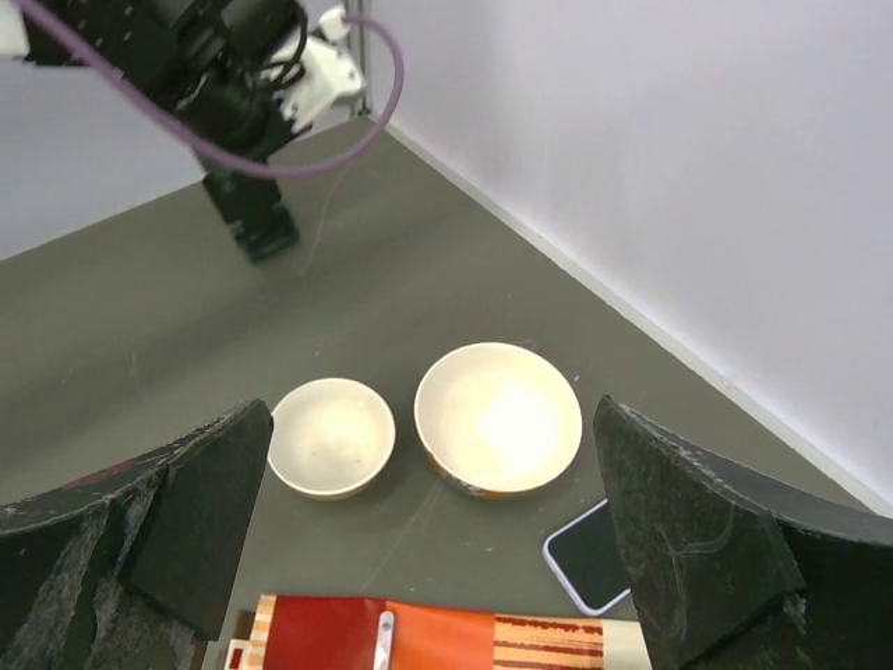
so is the small bowl at 497,411 left of the tool tip or what
(yes/no)
Answer: No.
Measured only along the gripper's pointing direction, how far away from the fingertips is the small bowl at 497,411? (Unit: millimetres)
Answer: 228 mm.
